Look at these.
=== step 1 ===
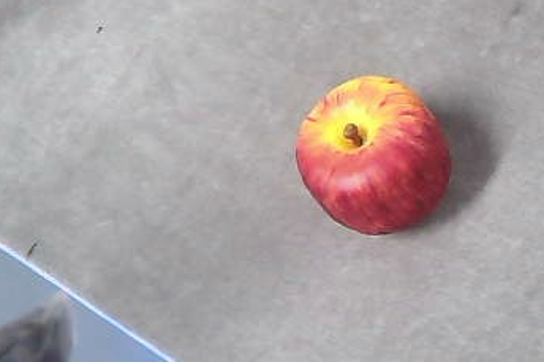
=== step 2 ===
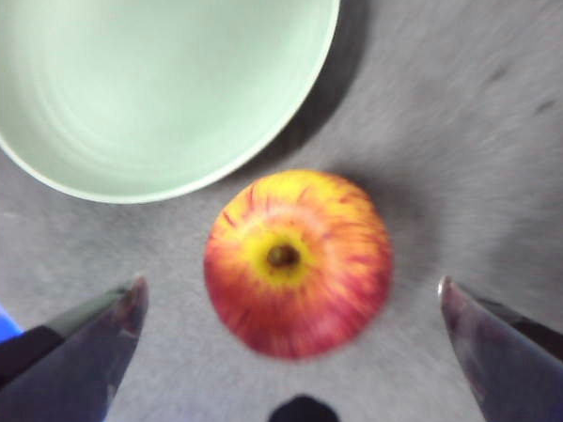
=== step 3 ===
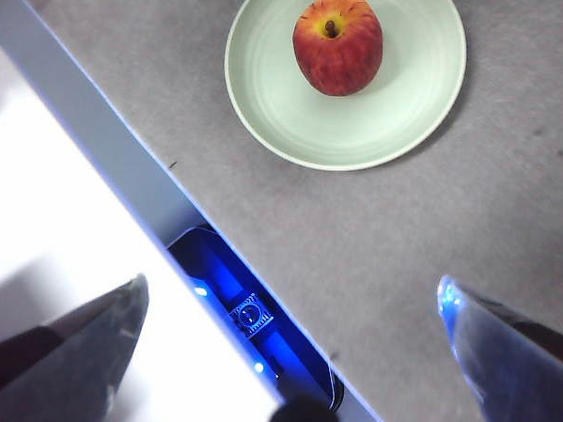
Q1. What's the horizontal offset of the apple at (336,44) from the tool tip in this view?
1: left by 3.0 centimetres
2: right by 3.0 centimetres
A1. 2

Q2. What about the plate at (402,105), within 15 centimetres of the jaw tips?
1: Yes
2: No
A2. 2

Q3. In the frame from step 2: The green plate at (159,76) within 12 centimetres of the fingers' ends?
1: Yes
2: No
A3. 2

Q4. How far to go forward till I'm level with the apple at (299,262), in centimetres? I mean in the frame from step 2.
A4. 1.2 centimetres.

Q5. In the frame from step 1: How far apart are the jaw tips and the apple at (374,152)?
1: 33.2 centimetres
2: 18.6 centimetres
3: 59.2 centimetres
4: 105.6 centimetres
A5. 2

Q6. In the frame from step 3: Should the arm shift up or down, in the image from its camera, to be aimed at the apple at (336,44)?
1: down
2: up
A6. 2

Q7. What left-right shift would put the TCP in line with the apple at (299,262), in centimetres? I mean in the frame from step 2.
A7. Right by 0.1 centimetres.

